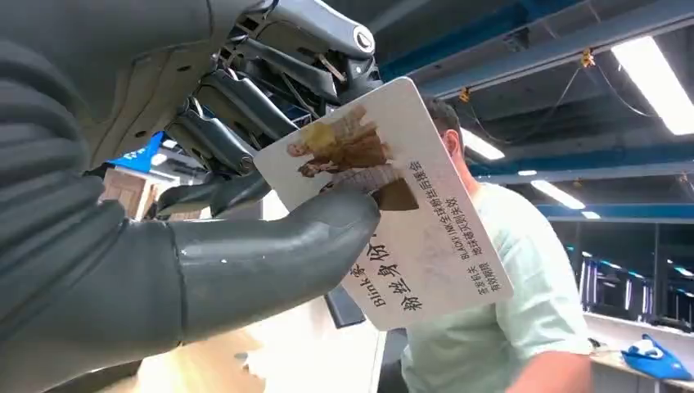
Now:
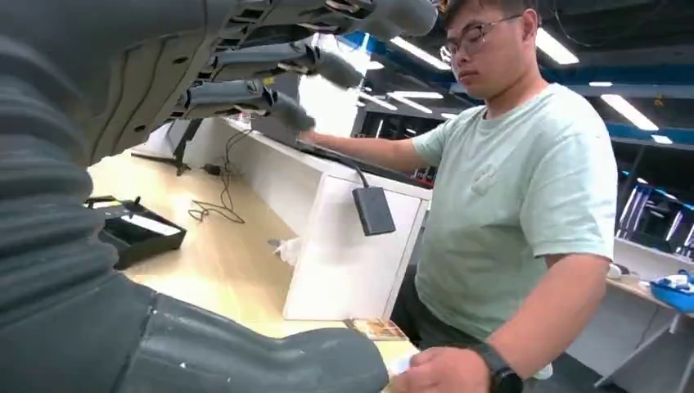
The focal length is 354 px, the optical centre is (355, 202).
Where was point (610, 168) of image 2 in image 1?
[545, 238]
